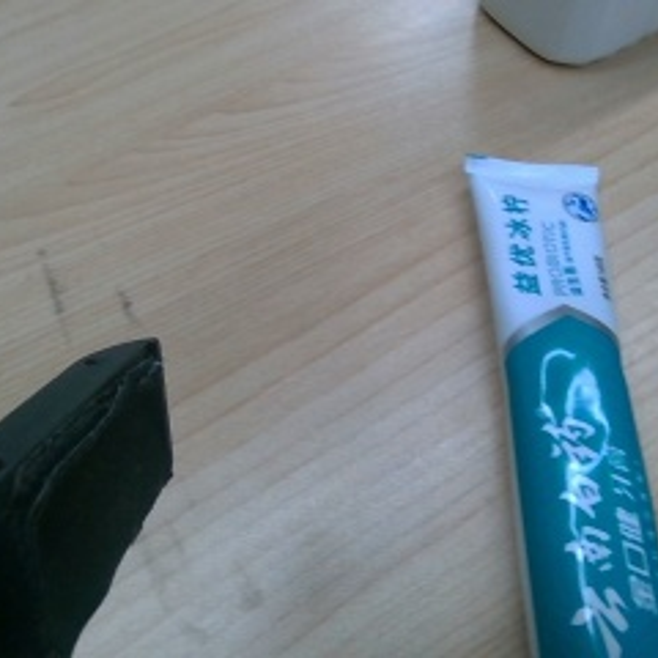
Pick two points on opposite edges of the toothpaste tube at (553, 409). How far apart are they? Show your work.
Physical size ≈ 2.9 cm
Opposite edges: (511, 415), (625, 399)
Apparent size = √((625 − 511)² + (415 − 399)²) = 115 px
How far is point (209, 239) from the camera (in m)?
0.21
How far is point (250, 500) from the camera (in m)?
0.17
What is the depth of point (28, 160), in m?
0.23
